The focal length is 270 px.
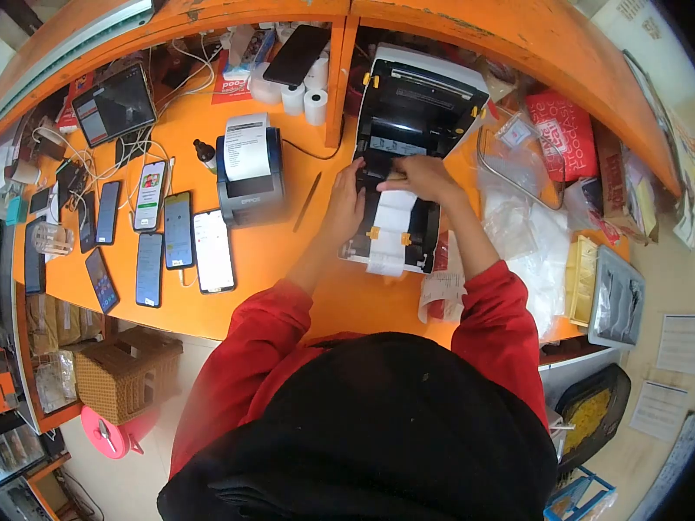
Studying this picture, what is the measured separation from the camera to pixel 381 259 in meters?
0.455

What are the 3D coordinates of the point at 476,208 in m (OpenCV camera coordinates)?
(0.300, -0.119, 0.564)

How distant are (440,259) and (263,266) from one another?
34.5cm

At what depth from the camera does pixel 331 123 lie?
0.446 metres

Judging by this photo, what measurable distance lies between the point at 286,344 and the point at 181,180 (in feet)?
1.442

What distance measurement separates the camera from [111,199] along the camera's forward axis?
45.7cm

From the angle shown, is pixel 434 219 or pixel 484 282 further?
pixel 434 219

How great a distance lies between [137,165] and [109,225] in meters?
0.164

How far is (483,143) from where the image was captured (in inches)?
22.47

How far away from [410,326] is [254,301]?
12.16 inches

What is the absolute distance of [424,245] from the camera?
0.465m

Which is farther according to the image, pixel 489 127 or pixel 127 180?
pixel 489 127

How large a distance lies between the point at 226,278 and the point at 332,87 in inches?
15.62

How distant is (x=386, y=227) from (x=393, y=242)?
0.030 m

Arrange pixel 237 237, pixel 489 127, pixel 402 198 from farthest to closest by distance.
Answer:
pixel 489 127 → pixel 237 237 → pixel 402 198

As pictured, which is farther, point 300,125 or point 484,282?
point 300,125

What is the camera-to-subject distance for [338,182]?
1.416 ft

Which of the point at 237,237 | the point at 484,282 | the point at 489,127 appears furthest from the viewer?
the point at 489,127

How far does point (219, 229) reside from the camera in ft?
1.622

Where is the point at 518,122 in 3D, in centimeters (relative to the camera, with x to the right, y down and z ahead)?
(45.2, -35.3, 52.4)

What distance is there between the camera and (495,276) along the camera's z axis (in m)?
0.325

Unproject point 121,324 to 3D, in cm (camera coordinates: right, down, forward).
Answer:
(-122.4, 36.0, 104.6)

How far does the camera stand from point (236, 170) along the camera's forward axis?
1.402 feet
